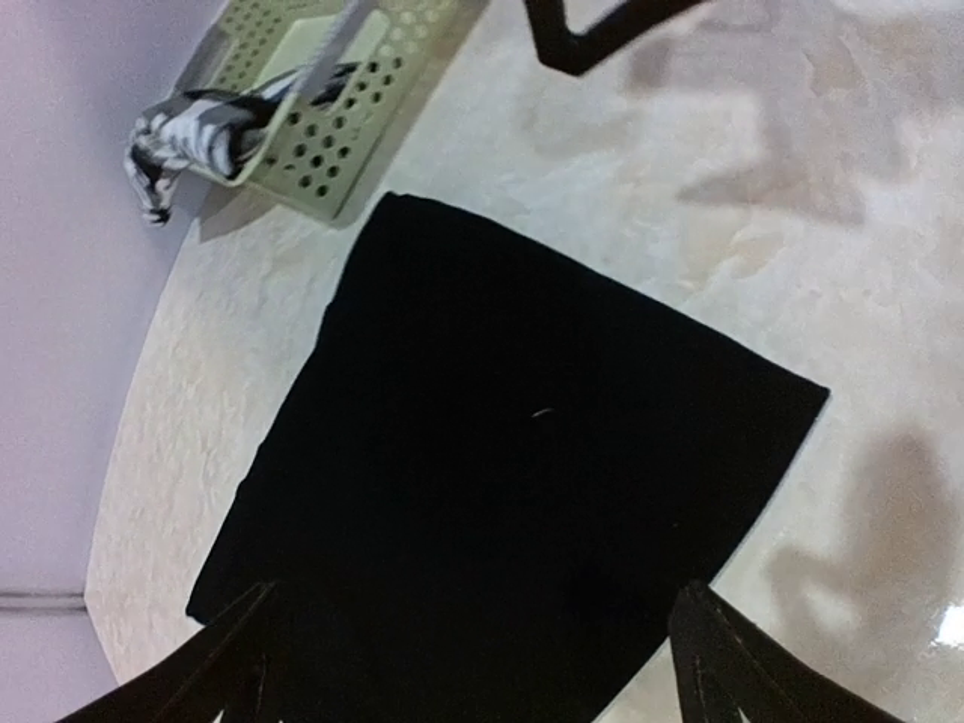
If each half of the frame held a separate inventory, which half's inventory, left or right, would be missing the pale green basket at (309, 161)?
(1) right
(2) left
1
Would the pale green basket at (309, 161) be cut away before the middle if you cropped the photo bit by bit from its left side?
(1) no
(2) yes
2
